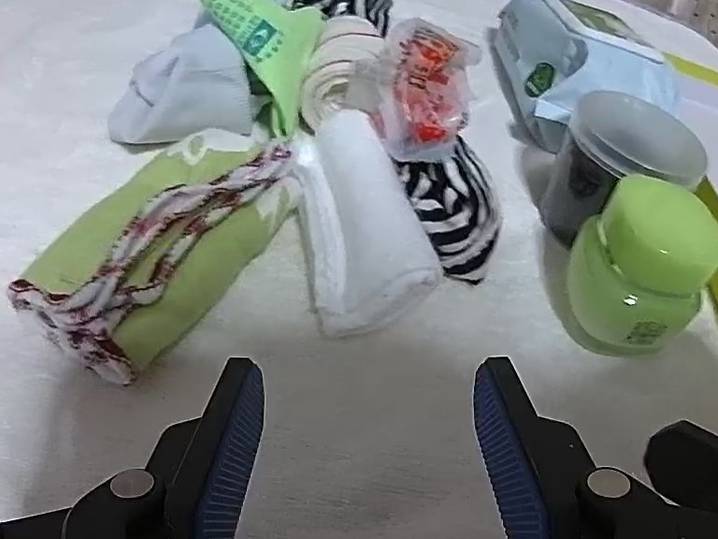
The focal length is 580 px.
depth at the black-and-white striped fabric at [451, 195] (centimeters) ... 24.0
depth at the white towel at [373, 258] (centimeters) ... 20.3
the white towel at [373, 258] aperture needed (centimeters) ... 4.2
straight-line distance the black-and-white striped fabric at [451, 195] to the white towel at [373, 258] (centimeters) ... 5.5
